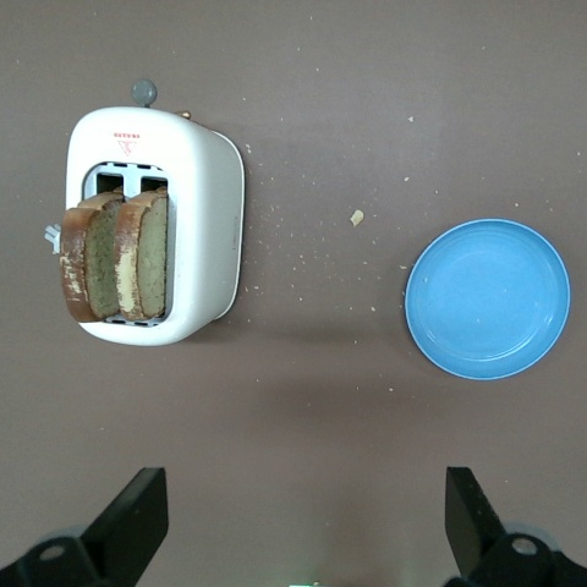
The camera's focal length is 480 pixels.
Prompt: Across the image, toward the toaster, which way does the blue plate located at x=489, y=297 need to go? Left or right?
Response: Left.

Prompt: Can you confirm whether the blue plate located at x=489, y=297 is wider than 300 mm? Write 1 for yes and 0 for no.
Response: 0

